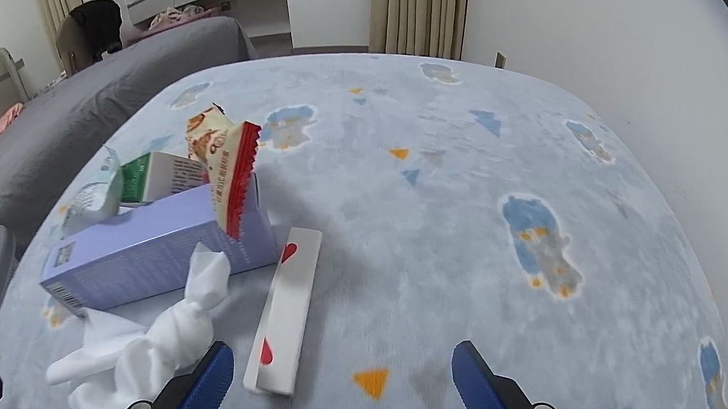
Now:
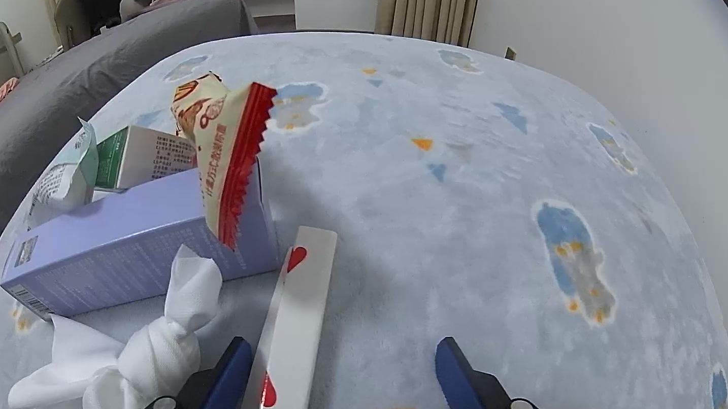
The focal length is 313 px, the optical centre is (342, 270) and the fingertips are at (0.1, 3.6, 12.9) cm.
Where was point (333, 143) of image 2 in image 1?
[322, 158]
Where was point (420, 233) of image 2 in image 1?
[393, 228]
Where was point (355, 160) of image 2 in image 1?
[340, 172]
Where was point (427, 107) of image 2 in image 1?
[406, 120]
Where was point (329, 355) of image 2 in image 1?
[317, 325]
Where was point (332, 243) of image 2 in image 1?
[317, 239]
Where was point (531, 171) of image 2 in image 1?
[500, 169]
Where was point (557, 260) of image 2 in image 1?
[521, 244]
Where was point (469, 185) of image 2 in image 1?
[438, 186]
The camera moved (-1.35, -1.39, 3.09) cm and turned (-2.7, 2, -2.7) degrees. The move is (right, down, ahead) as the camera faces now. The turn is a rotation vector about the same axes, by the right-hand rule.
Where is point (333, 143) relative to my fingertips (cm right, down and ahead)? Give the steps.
Match in image 1: (322, 158)
Lens distortion: small
With the camera's turn undone = (322, 158) rotated by (2.7, -2, 2.7) degrees = (316, 140)
Shift in x = 316 - 333 = -17 px
Pixels from centre = 316 - 342 = -26 px
Depth = (focal length * move right - pixels from centre * move ahead) / shift = (313 * (-1.35) - (-26) * 3.09) / (-17) = (-422.55 - (-80.34)) / (-17) = -342.21 / (-17) = 20.1 cm
Right of the camera ≈ -0.6 cm
Down from the camera ≈ -8.7 cm
From the fingertips = (right, down, depth) - fingertips = (-0.6, -8.7, 20.1) - (0.1, 3.6, 12.9) = (-0.7, -12.3, 7.2) cm
Is that point where the fingertips would close? no
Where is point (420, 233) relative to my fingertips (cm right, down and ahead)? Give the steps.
Match in image 1: (393, 228)
Lens distortion: small
With the camera's turn undone = (393, 228) rotated by (2.7, -2, 2.7) degrees = (384, 215)
Shift in x = 384 - 420 = -36 px
Pixels from centre = 384 - 342 = 42 px
Depth = (focal length * move right - pixels from centre * move ahead) / shift = (313 * (-1.35) - 42 * 3.09) / (-36) = (-422.55 - 129.78) / (-36) = -552.33 / (-36) = 15.3 cm
Right of the camera = (x - centre x) * depth / focal length = (420 - 342) * 15.3 / 313 = 3.8 cm
Down from the camera = (y - centre y) * depth / focal length = (233 - 270) * 15.3 / 313 = -1.8 cm
From the fingertips = (right, down, depth) - fingertips = (3.8, -1.8, 15.3) - (0.1, 3.6, 12.9) = (3.7, -5.4, 2.4) cm
Is that point where the fingertips would close? no
